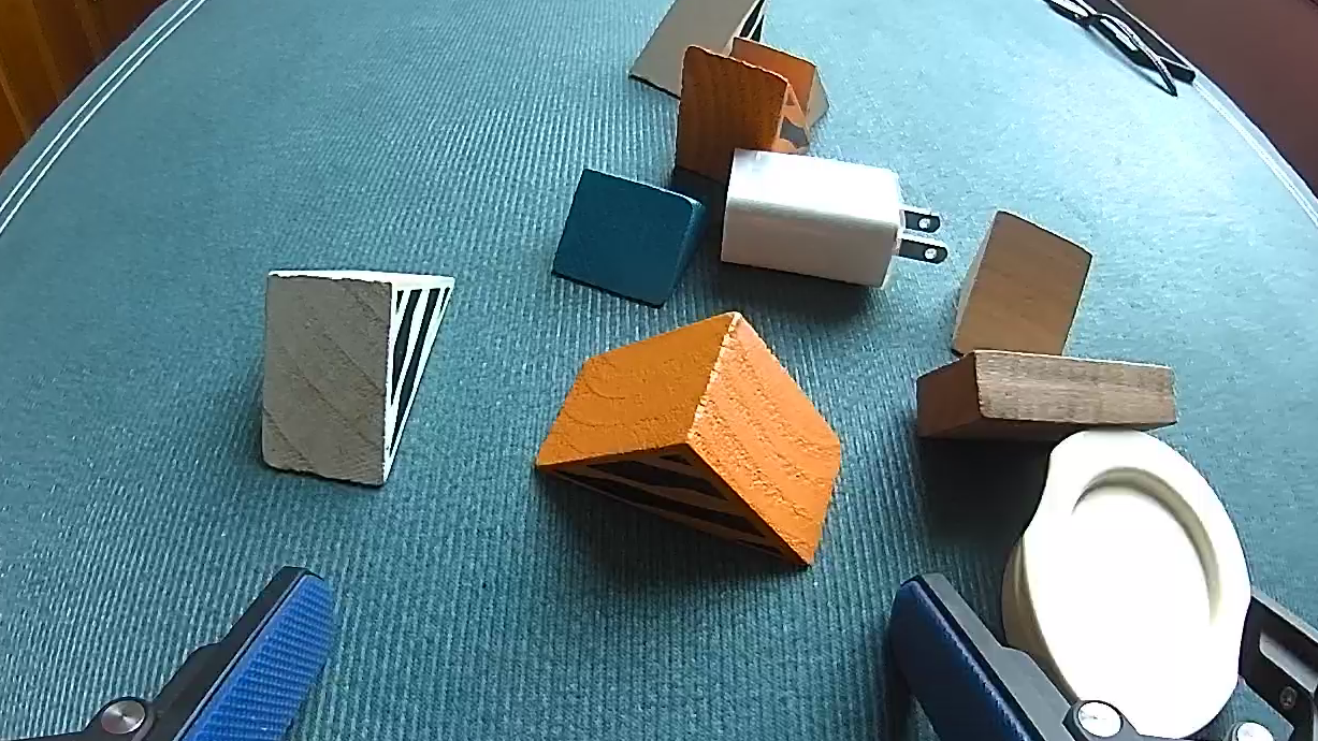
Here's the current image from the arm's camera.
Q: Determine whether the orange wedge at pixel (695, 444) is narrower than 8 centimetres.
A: Yes
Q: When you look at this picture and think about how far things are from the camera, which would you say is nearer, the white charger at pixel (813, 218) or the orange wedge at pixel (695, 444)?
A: The orange wedge
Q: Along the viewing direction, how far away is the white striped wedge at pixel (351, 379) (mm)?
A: 121 millimetres
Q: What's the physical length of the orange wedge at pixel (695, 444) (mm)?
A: 56 millimetres
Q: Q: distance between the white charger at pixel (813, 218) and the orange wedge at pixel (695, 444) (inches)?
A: 2.9 inches
